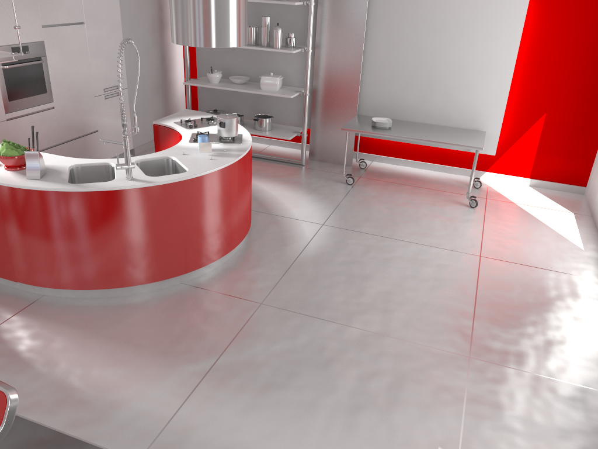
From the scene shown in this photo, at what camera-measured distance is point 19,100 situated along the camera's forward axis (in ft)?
16.2

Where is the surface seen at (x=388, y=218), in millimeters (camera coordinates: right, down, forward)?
(917, -57, 5331)

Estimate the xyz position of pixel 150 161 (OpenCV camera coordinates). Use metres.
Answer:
(-1.16, -0.49, 4.03)

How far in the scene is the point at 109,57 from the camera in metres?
5.97

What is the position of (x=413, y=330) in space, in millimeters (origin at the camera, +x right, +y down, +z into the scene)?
(805, 743, 3651)

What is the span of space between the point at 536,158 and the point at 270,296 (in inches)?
162

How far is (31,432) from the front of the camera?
8.86ft

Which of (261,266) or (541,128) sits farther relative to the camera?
(541,128)

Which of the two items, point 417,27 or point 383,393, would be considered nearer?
point 383,393

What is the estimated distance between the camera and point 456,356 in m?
3.41

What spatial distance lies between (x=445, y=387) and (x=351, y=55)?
4.30 metres

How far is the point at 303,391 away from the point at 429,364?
33.8 inches

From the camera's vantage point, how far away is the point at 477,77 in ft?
19.3

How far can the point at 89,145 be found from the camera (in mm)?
5942

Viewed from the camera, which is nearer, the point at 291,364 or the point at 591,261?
the point at 291,364

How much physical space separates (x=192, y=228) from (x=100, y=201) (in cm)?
70

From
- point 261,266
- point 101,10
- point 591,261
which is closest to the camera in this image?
point 261,266

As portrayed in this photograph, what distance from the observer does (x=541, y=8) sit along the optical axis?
5.66 metres

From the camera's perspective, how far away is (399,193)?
19.6 ft

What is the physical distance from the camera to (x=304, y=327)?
3.62m

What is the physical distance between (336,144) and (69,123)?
3.17m

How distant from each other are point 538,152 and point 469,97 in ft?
3.72

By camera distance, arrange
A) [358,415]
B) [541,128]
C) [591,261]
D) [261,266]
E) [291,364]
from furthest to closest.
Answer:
1. [541,128]
2. [591,261]
3. [261,266]
4. [291,364]
5. [358,415]
